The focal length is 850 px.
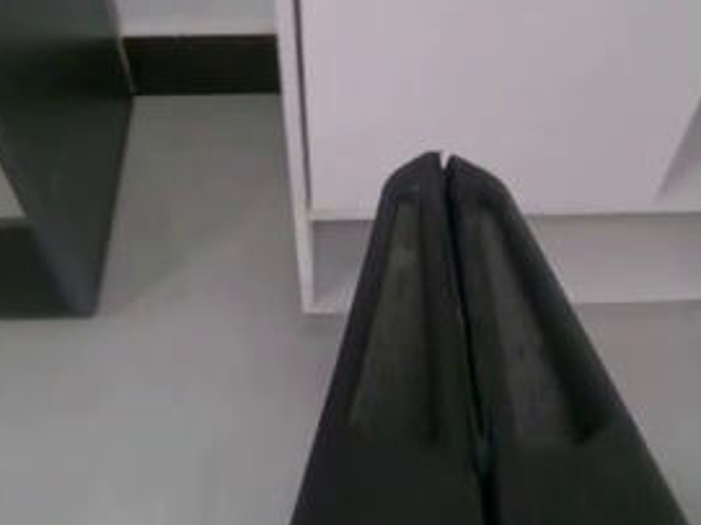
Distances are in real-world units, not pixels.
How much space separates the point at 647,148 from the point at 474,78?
5.01 inches

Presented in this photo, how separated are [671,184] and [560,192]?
0.080 m

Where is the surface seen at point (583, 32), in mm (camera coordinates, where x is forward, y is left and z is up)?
(435, -122, 121)

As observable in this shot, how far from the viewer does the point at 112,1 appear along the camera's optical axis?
0.704 metres

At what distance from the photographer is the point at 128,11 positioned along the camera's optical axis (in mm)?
714

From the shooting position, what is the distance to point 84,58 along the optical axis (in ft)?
2.078

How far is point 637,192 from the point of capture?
0.544 m

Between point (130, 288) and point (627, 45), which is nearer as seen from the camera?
point (627, 45)

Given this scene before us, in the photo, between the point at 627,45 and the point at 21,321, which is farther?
the point at 21,321

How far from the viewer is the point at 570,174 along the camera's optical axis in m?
0.527

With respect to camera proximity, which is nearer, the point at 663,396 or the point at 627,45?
the point at 627,45

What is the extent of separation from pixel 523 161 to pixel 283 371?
0.794 ft

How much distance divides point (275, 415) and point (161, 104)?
326mm

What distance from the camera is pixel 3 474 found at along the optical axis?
1.950 ft

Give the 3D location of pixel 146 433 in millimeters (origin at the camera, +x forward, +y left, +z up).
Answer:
(609, 144, -120)

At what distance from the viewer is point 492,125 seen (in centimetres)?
49.0

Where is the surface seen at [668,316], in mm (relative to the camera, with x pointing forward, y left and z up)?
(657, -249, -42)

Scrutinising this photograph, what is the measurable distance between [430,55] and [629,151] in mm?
150

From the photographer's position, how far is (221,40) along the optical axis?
0.739m

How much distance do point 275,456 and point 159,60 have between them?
1.211 feet

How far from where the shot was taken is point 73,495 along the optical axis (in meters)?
0.587
